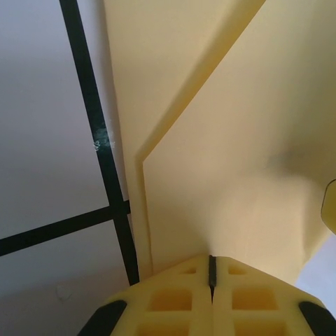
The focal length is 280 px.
(1) Before grasping the paper at pixel (259,140), does the gripper need to go left? Reply YES or NO.
Solution: NO
(2) What's the forward offset of the paper at pixel (259,140) from the fingertips along the tool axis, in cm? No need to be exact.
Solution: About 2 cm
